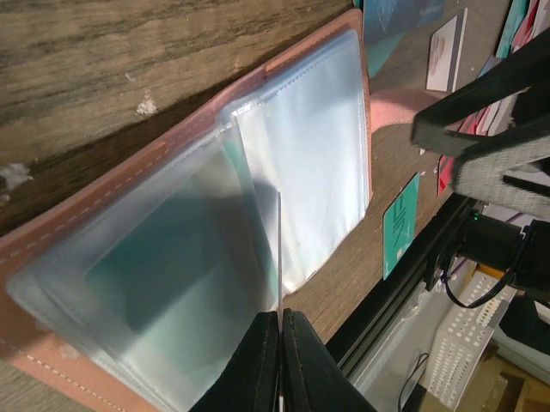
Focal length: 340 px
<question>Next, the distance between point (x=190, y=201) and point (x=17, y=283). I need it in centimetres. Format: JSON</question>
<answer>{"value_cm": 4.2}</answer>
<question>Any idea how far point (x=496, y=350) is from point (x=377, y=279)? I need it in centimetres. Format: JSON</question>
<answer>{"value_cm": 389.4}</answer>
<question>Depth to point (x=71, y=33), please. I need it in centimetres. Format: JSON</question>
<answer>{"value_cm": 6.9}</answer>
<question>In this image, which is closer: point (x=1, y=257) or point (x=190, y=201)? Format: JSON</question>
<answer>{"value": "point (x=1, y=257)"}</answer>
<question>Find out if point (x=377, y=279) is farther than 15 cm from the camera
Format: JSON</question>
<answer>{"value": true}</answer>
<question>Would point (x=17, y=283) be farther from the viewpoint than point (x=496, y=350)? Format: JSON</question>
<answer>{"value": false}</answer>
<question>Please estimate how far point (x=77, y=218) lies from point (x=1, y=257). I need it in centimetres. Format: JSON</question>
<answer>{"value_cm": 1.6}</answer>
